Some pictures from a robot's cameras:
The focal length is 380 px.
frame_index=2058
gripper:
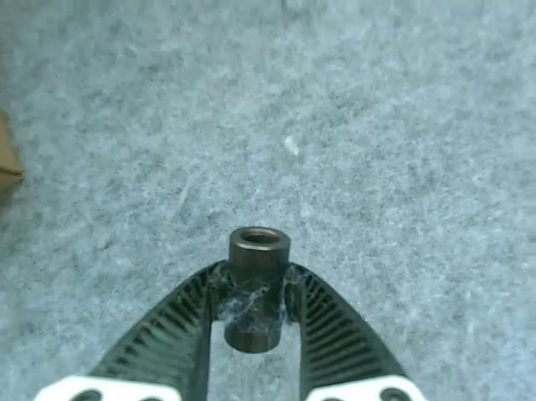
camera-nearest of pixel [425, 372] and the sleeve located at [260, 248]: The sleeve located at [260, 248]
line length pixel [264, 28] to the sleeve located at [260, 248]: 12 cm
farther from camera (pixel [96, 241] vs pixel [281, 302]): Pixel [96, 241]
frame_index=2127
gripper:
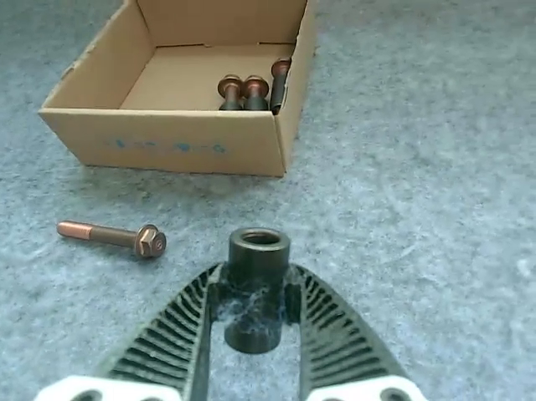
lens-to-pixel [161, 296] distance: 21 cm
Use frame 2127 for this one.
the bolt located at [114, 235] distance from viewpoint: 22 cm
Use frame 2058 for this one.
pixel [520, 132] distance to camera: 15 cm
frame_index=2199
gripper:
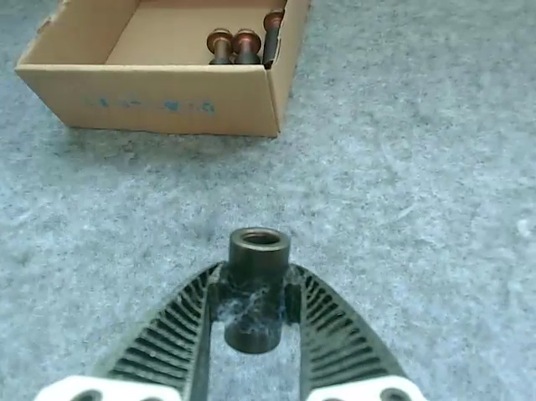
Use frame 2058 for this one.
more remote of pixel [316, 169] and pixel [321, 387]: Pixel [316, 169]
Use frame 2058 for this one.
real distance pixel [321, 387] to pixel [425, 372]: 9 cm
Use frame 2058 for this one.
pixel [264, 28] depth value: 18 cm
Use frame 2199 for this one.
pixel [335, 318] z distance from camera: 10 cm
